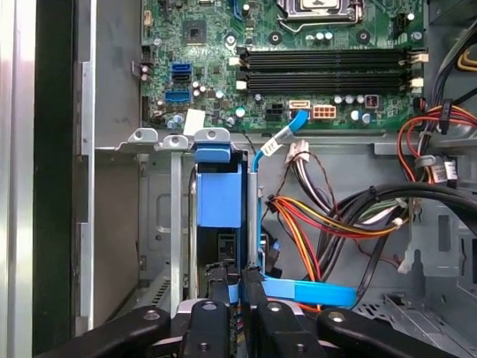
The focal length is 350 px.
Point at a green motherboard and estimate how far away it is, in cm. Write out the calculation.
Pixel: (267, 26)
Edge pixels: (142, 33), (423, 33)
Apparent span = 423 - 142 = 281 px
Actual span ≈ 24.7 cm
Distance from the camera = focal length * actual span / apparent span = 350 * 24.7 / 281 = 30.8 cm
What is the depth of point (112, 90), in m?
0.262
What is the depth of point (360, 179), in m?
0.311
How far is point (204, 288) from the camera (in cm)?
17.4
